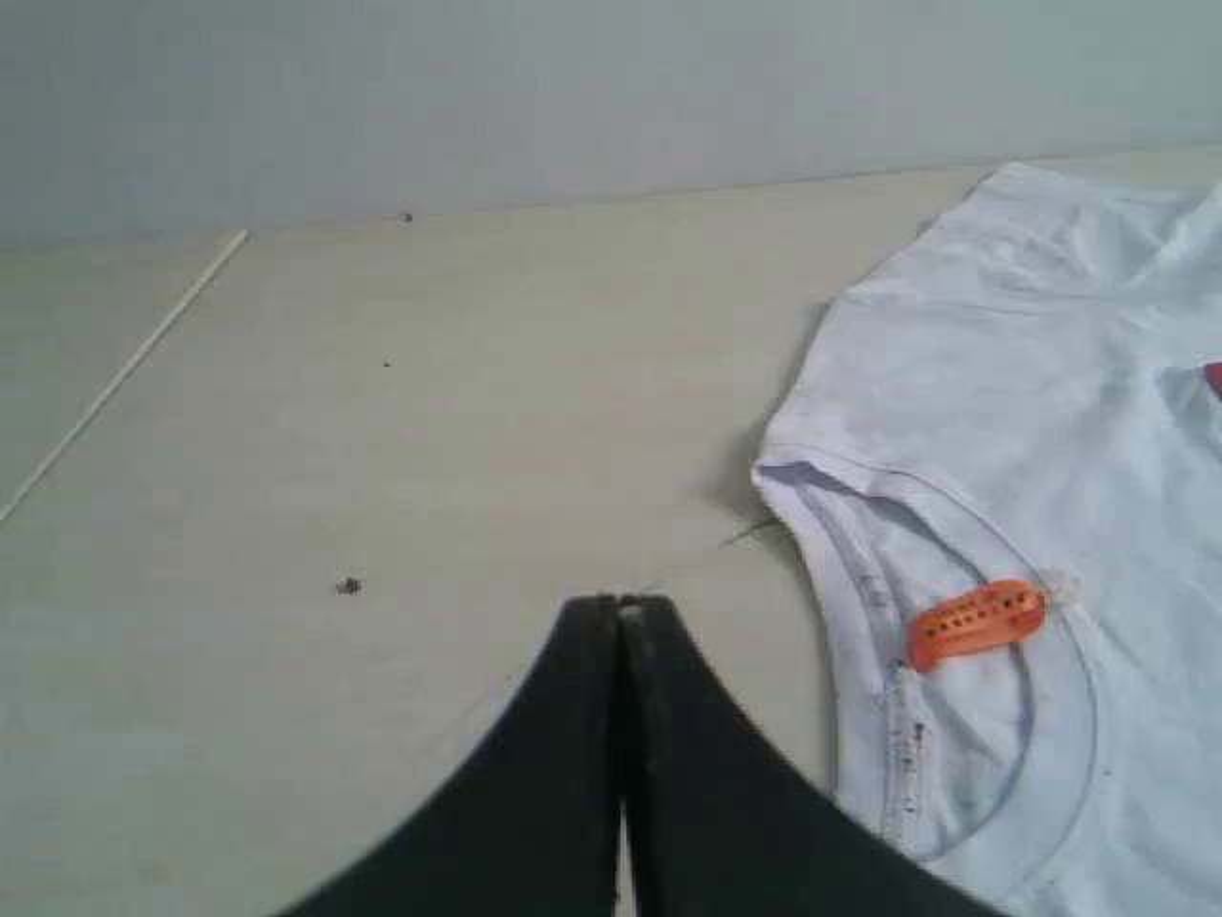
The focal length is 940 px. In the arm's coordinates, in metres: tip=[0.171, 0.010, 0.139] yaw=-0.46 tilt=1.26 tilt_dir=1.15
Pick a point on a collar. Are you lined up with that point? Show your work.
Collar: at (821, 497)
Spot straight below the gripper: below the picture
Offset right in the picture ≈ 0.067 m
Offset up in the picture ≈ 0.213 m
Picture right, in the arm's axes = (cos(yaw), sin(yaw)) = (cos(-0.46), sin(-0.46)) = (0.896, -0.444)
Picture up, in the arm's axes = (-sin(yaw), cos(yaw)) = (0.444, 0.896)
Move = offset right × picture right + offset up × picture up = 0.067 × (0.896, -0.444) + 0.213 × (0.444, 0.896) = (0.155, 0.161) m
Target = tip + move = (0.171, 0.010) + (0.155, 0.161) = (0.326, 0.171) m
Distance to move = √(0.155² + 0.161²) = 0.223 m
Lined up (within 0.02 m)? 0.223 ≥ 0.02, so no
